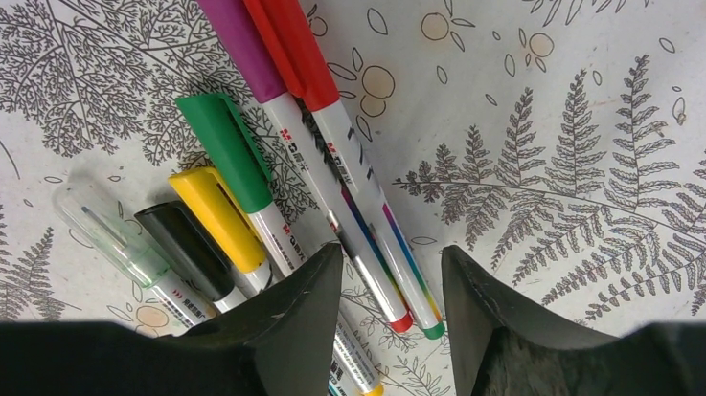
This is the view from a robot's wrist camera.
L/R of the pen at (x=83, y=206) w.r.t. gripper - Left.
the green cap at (x=211, y=111) fingertip range - 7.5 centimetres.
fingertip plane to the pen at (x=83, y=206) - 0.7 centimetres.
